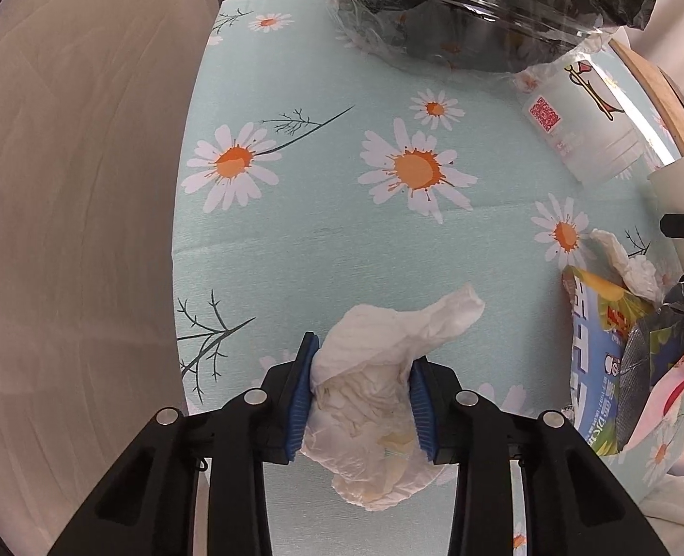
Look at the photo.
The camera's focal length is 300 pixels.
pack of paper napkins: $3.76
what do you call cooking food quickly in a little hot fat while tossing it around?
sautéing
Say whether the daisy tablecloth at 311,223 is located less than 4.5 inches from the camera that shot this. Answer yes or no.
no
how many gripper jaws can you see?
there are two gripper jaws.
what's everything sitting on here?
a pale blue floral tablecloth
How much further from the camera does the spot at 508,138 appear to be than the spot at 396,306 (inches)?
0.8
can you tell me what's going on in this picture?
a black gripper with blue pads is holding a crumpled white tissue-like wad over a table with a flowery cloth. there's dark plastic at the top, and a white cup-like container and colorful wrappers off to the right.
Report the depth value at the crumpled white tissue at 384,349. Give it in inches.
3.8
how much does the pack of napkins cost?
the pack of napkins costs $3.76.
